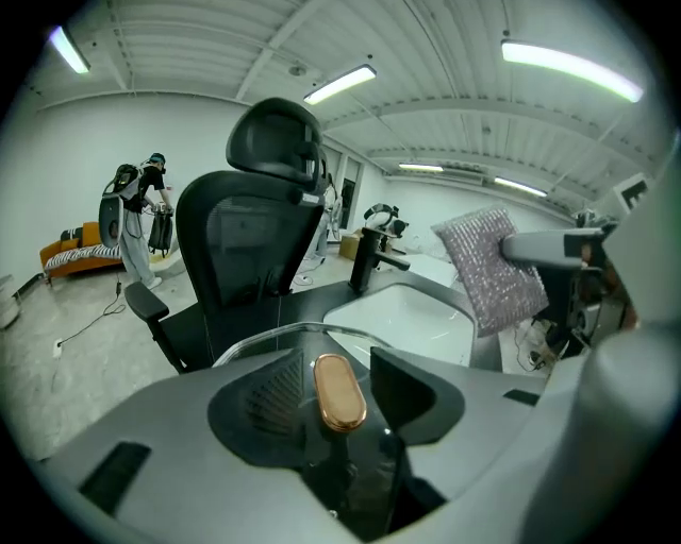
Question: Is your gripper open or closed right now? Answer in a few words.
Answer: Open, with the jaws apart

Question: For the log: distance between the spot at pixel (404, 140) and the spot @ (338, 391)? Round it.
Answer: 4.3 metres

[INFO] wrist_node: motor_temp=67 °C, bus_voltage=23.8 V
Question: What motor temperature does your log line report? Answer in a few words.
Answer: 67 °C

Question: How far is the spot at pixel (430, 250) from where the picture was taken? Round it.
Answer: 4.2 metres

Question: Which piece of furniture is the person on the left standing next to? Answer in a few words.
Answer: The orange sofa

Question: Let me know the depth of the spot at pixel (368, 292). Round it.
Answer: 0.5 metres

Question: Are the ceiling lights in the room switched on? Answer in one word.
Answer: Yes

